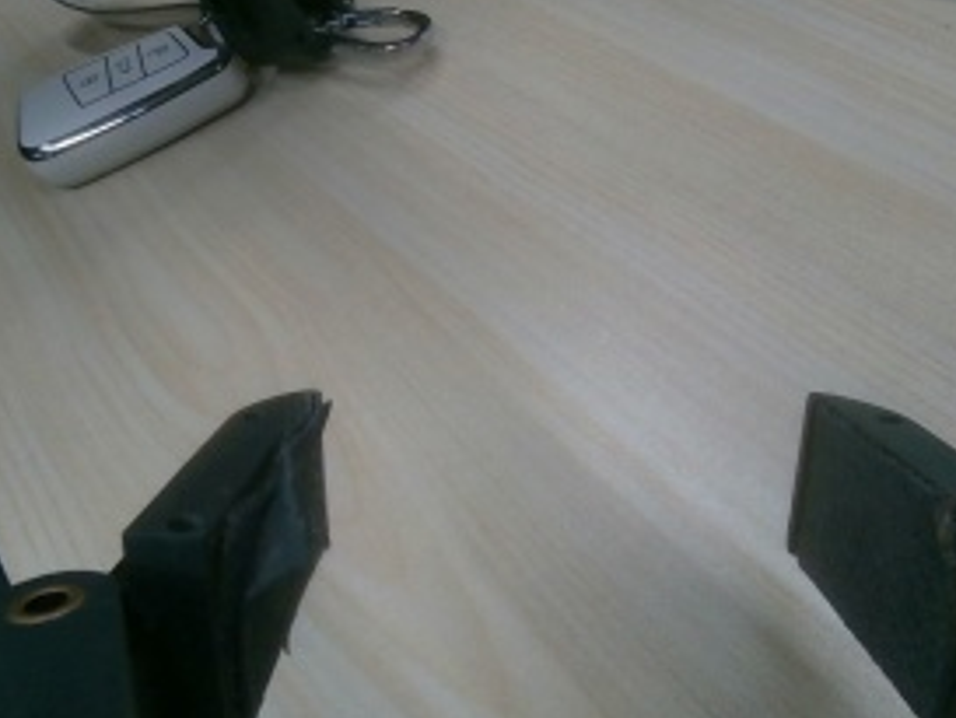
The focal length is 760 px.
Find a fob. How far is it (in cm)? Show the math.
Location: (117, 106)
Endpoints: (21, 152), (234, 53)
Apparent span = sqrt((234 - 21)^2 + (152 - 53)^2) = 235 px
True span: about 6.6 cm
Depth = focal length * true span / apparent span = 760 * 6.6 / 235 = 21.3 cm
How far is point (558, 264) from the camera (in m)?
0.17
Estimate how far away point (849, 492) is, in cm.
8.8
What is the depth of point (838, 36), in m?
0.18
